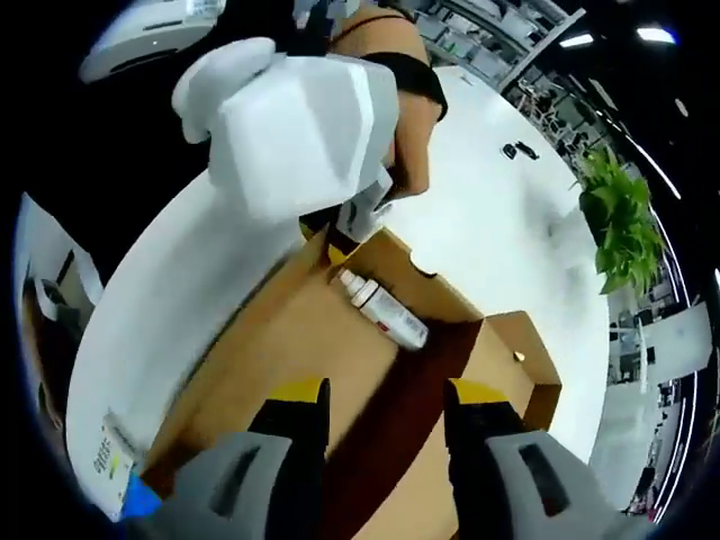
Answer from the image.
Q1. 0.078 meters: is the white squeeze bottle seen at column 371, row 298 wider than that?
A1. nope

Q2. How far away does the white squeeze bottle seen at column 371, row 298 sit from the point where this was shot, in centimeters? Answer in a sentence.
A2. In this image, the depth of the white squeeze bottle seen at column 371, row 298 is roughly 24.1 centimeters.

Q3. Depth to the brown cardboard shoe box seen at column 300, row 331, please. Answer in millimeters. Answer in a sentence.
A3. The brown cardboard shoe box seen at column 300, row 331 has a depth from the camera of 229 millimeters.

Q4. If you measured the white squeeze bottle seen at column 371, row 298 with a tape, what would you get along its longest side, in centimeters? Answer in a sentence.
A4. The estimated length of the white squeeze bottle seen at column 371, row 298 is 11.7 centimeters.

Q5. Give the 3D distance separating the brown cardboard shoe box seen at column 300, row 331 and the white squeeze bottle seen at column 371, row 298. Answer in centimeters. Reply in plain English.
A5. Straight-line distance, the brown cardboard shoe box seen at column 300, row 331 to the white squeeze bottle seen at column 371, row 298: 8.0 centimeters.

